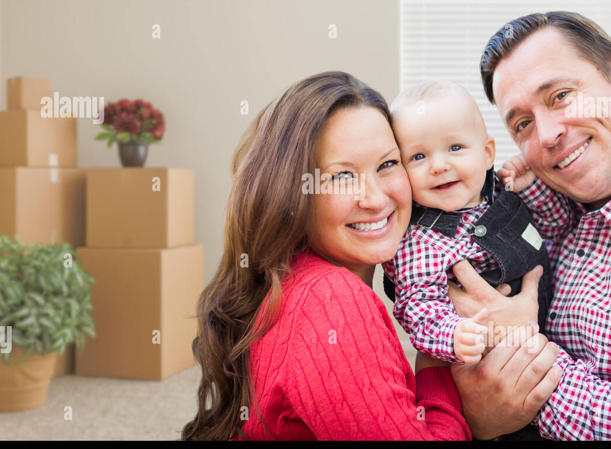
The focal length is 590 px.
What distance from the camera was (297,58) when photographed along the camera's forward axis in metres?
4.53

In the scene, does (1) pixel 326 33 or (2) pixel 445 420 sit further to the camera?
(1) pixel 326 33

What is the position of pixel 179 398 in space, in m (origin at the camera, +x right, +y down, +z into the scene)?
(-0.73, 1.02, 3.53)

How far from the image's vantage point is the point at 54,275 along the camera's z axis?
3.32 m

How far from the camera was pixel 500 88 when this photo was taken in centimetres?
131

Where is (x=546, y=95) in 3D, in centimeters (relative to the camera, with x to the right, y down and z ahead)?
(51, -27, 122)

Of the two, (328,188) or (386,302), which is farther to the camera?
(386,302)

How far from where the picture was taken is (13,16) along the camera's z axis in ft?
15.5

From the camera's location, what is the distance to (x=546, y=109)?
4.05 feet

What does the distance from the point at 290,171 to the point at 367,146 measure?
0.53 feet

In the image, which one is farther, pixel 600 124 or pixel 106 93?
pixel 106 93

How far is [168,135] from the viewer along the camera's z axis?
15.2ft

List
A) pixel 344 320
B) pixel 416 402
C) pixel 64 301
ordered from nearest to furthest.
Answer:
1. pixel 344 320
2. pixel 416 402
3. pixel 64 301

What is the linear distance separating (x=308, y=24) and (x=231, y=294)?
12.2 feet

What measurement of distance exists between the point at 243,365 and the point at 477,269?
552mm

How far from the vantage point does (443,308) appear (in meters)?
1.17

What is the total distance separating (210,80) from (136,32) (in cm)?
67

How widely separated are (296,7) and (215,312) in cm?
379

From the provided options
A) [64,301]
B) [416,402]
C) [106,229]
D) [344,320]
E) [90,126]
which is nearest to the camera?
[344,320]

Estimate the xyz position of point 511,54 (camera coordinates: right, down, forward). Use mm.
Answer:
(455, -376, 1281)

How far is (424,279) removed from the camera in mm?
1215

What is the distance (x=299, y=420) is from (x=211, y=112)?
12.7 ft

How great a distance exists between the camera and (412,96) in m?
1.31
